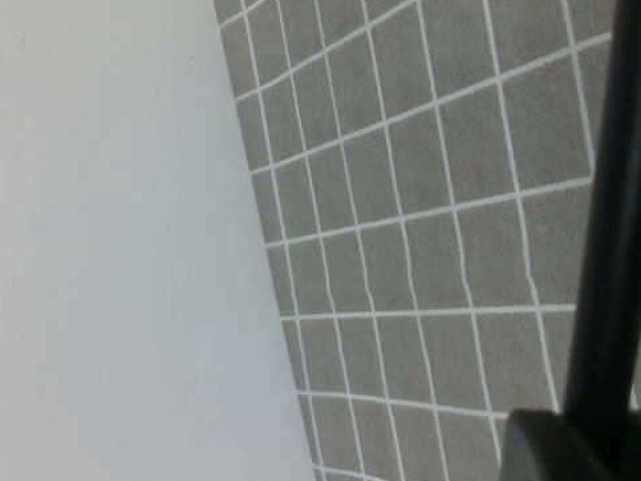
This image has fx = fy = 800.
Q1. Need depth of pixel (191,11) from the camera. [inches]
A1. ~20.8 in.

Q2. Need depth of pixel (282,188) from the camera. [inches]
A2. ~20.0 in.

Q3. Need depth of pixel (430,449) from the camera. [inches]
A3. ~16.2 in.

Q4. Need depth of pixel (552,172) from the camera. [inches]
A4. ~12.8 in.

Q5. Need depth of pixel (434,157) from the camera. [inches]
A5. ~15.1 in.

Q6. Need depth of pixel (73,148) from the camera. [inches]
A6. ~18.6 in.

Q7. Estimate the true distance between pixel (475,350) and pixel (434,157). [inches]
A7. ~3.6 in.

